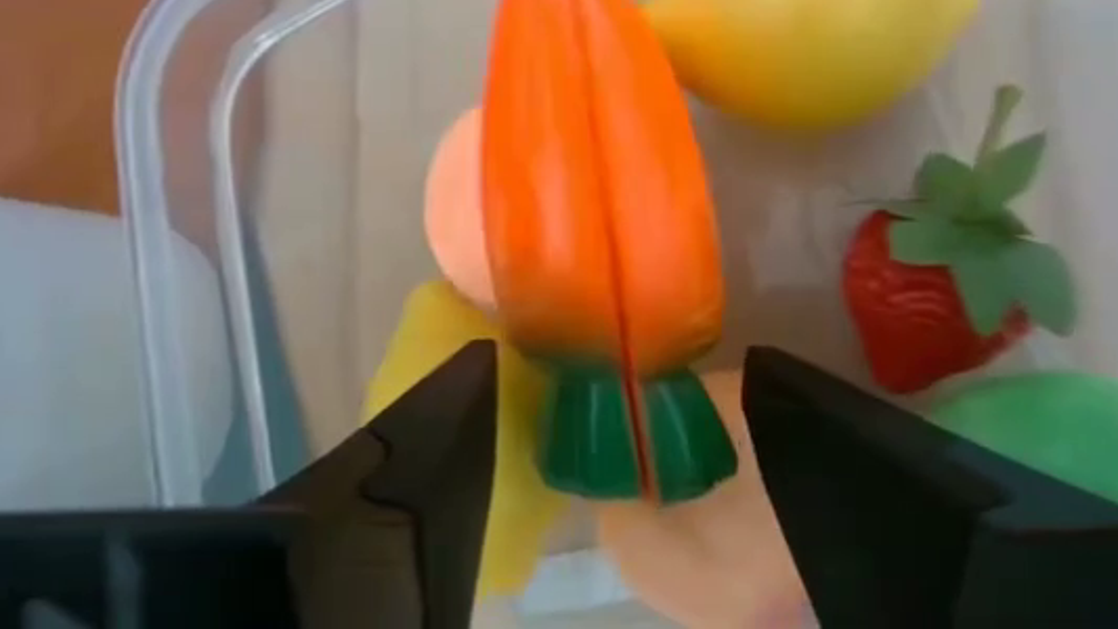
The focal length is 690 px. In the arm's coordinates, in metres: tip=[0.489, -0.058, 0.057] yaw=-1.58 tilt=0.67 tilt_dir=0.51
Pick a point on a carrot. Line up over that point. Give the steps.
Carrot: pixel (596, 242)
Going straight down, the gripper lands at: (614, 374)
Gap right in the picture ≈ 0.002 m
Gap up in the picture ≈ 0.018 m
Picture right, in the arm's axes = (cos(yaw), sin(yaw)) = (cos(-1.58), sin(-1.58)) = (-0.009, -1.000)
Picture up, in the arm's axes = (-sin(yaw), cos(yaw)) = (1.000, -0.009)
Move = gap right × picture right + gap up × picture up = 0.002 × (-0.009, -1.000) + 0.018 × (1.000, -0.009) = (0.018, -0.002) m
New position = tip + move = (0.489, -0.058) + (0.018, -0.002) = (0.507, -0.060) m
Length of the move = √(0.018² + (-0.002)²) = 0.018 m
Lined up before the move (within 0.02 m)? 0.018 < 0.02, so yes
